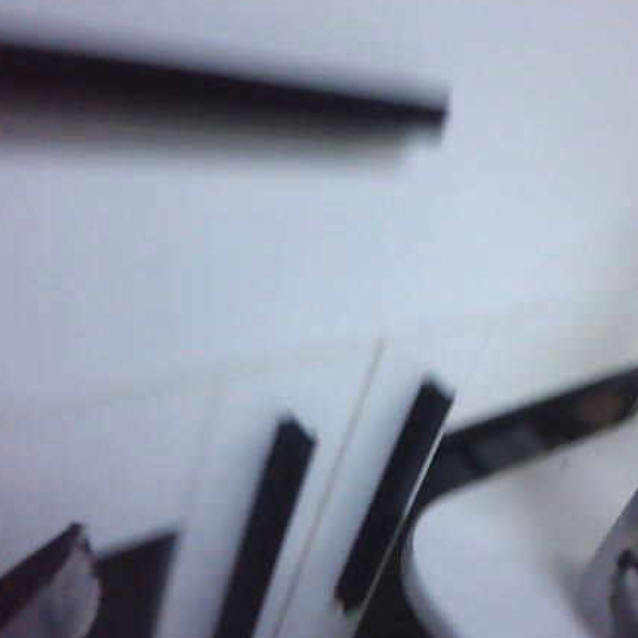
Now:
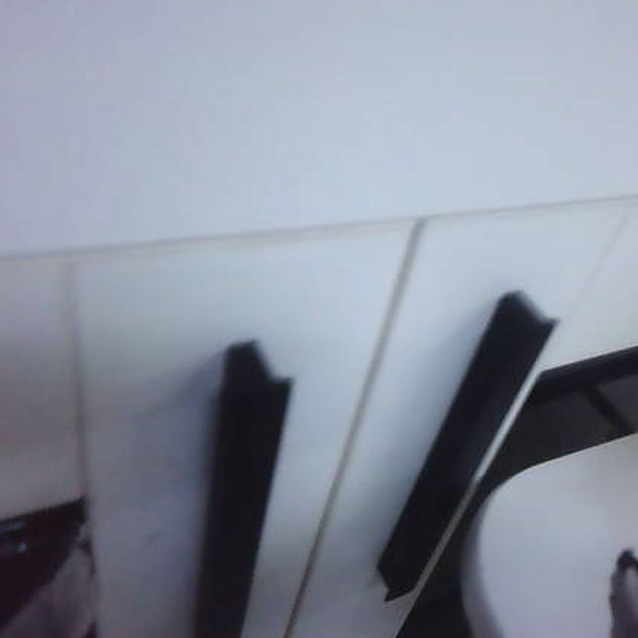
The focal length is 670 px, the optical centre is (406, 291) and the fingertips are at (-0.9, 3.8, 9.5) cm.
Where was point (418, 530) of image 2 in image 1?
[368, 555]
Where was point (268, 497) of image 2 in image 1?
[286, 525]
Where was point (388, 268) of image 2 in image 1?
[364, 365]
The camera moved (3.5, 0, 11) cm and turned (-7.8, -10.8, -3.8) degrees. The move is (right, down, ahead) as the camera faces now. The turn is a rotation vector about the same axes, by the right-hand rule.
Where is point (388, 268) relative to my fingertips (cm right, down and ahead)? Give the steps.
Match in image 1: (364, 365)
Lens distortion: small
Without the rotation = (364, 365) rotated by (7.8, 10.8, 3.8) degrees = (489, 275)
Shift in x = 489 − 388 = 101 px
Pixels from centre = 489 − 406 = 83 px
Depth = (focal length × move right − pixels from centre × move ahead) / shift = (670 × 3.5 − 83 × 11) / 101 = (2345 − 913) / 101 = 1432 / 101 = 14.2 cm
Right of the camera = (x − centre x) × depth / focal length = (388 − 406) × 14.2 / 670 = -0.4 cm
Down from the camera = (y − centre y) × depth / focal length = (268 − 291) × 14.2 / 670 = -0.5 cm
Offset = (right, down, depth) − fingertips = (-0.4, -0.5, 14.2) − (-0.9, 3.8, 9.5) = (0.5, -4.3, 4.7) cm
Is that point where the fingertips would close? no
